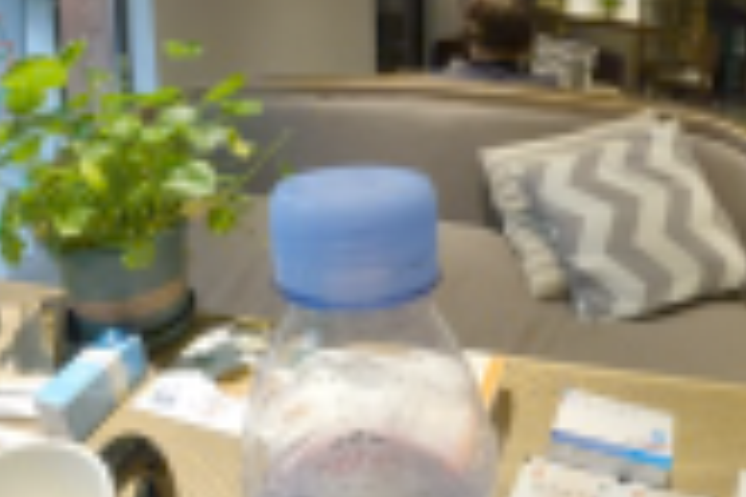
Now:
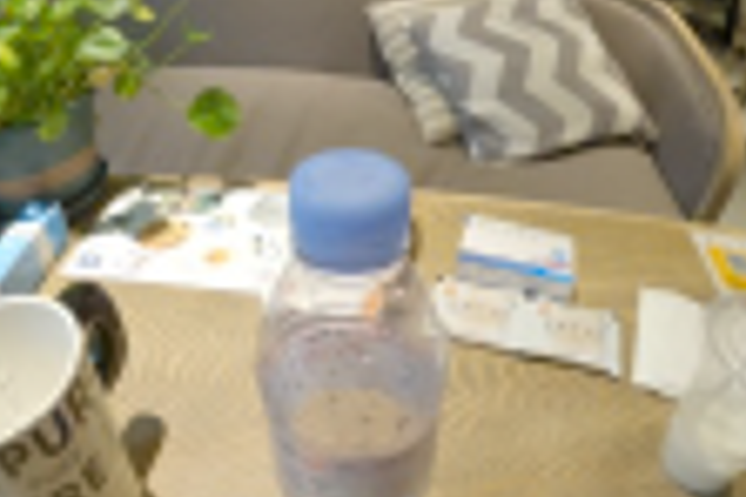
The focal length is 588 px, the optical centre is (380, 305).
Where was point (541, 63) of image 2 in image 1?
[650, 216]
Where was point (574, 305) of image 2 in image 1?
[669, 491]
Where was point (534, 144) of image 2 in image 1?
[641, 301]
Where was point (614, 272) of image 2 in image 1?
[714, 452]
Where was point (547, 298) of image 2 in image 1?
[641, 484]
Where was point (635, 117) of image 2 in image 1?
[743, 271]
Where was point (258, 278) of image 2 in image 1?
hidden
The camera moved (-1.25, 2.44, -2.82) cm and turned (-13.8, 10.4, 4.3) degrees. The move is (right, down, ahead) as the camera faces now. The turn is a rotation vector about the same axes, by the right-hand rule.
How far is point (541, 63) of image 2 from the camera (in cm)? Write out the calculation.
In image 1: (650, 216)
Lens distortion: too large to triangulate
Depth by eye: about 107.2 cm
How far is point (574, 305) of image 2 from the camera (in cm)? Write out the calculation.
In image 1: (669, 491)
Lens distortion: too large to triangulate
Depth by eye: about 45.4 cm
